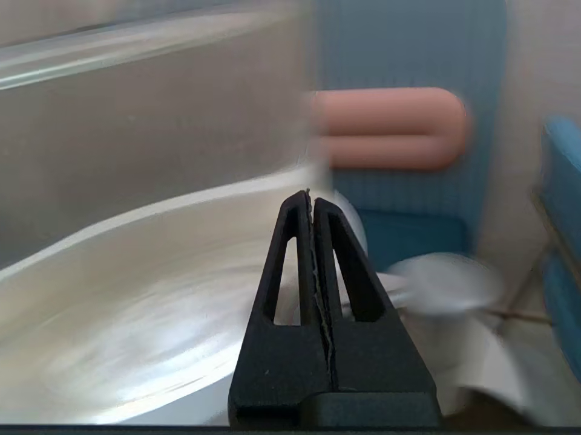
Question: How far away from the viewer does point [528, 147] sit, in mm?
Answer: That's 1000 millimeters.

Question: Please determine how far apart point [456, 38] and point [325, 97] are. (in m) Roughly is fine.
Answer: Looks like 0.33 meters.

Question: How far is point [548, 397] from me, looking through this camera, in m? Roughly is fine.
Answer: 1.06 meters or so.

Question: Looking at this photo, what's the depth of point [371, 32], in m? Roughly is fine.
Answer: 0.95 meters, roughly.

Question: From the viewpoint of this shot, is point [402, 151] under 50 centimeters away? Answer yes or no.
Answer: no

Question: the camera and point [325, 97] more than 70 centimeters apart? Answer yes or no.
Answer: yes

